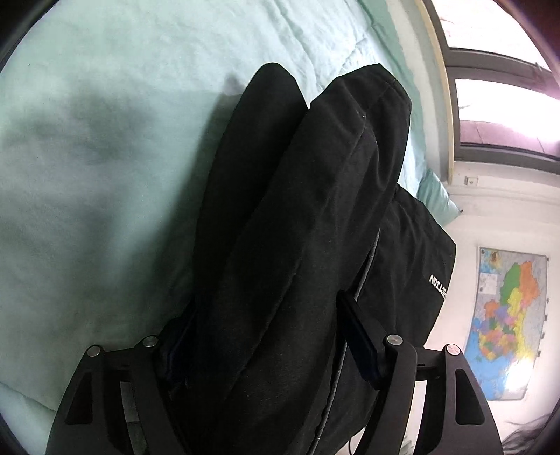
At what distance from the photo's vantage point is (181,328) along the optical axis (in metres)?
0.08

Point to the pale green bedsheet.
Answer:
[105,175]

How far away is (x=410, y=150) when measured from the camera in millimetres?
674

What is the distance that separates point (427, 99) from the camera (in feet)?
2.02

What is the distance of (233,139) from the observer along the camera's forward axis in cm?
9.4

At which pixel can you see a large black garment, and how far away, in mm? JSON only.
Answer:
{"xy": [315, 168], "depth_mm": 84}

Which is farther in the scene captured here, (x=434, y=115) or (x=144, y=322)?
(x=434, y=115)

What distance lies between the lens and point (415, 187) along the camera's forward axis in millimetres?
843

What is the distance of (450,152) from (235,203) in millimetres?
1241

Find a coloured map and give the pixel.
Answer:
(508, 315)

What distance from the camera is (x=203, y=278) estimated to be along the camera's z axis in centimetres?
8.9

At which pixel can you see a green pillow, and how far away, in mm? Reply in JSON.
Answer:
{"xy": [438, 200], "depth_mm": 895}

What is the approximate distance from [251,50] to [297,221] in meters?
0.12

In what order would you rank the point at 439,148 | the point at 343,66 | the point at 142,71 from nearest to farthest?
1. the point at 142,71
2. the point at 343,66
3. the point at 439,148

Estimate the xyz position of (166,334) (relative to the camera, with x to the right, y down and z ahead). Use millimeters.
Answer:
(-42, 38, 72)

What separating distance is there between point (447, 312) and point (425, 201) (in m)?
0.68

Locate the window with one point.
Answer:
(501, 112)

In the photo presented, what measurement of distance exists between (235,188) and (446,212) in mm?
1254

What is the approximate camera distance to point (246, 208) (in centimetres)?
9.6

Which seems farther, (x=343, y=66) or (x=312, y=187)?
(x=343, y=66)

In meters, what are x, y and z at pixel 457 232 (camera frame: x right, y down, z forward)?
(1.155, -0.028, 1.019)

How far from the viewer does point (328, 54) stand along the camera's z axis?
0.18 m
